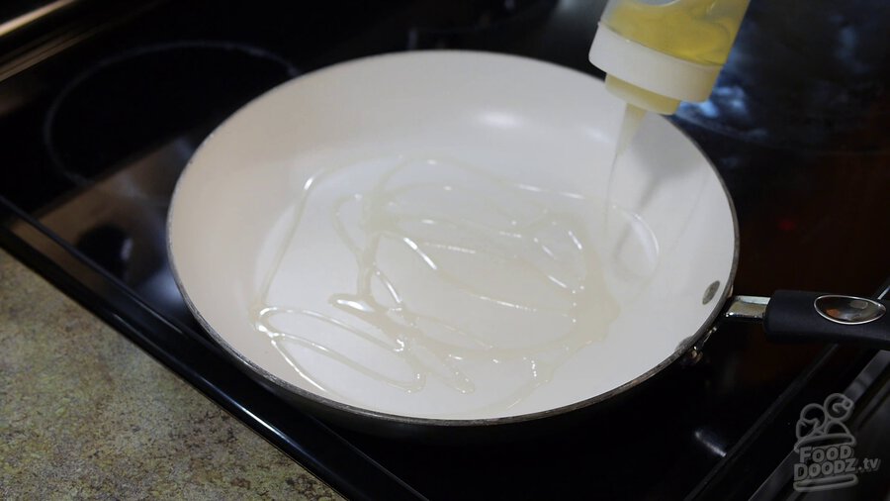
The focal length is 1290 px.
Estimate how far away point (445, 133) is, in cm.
77.6
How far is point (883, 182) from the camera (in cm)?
74.2
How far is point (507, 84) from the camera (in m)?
0.78
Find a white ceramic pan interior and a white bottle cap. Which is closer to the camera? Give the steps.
White ceramic pan interior: pixel (450, 238), depth ≈ 71.2 cm
White bottle cap: pixel (650, 73), depth ≈ 63.3 cm
Compare the depths: 63.3 < 71.2
Closer to the camera: white bottle cap
